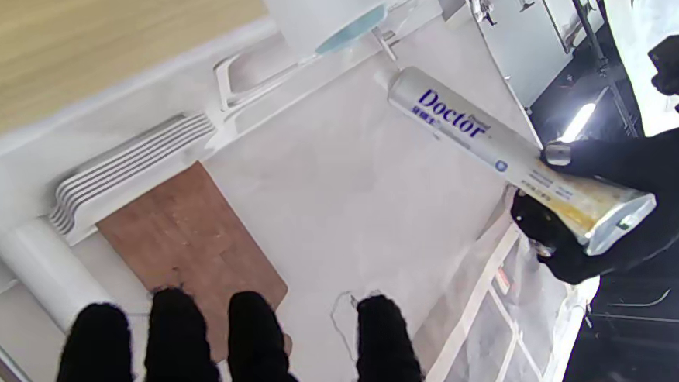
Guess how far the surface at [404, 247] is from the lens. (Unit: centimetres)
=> Roughly 86.4 cm from the viewpoint.
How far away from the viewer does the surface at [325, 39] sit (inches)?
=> About 11.8 in from the camera.
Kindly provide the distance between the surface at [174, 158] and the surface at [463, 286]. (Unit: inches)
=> I get 25.7 in.
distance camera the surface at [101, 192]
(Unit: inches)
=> About 20.6 in.
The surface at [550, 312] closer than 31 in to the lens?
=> Nope
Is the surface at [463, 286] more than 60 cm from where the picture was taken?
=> Yep
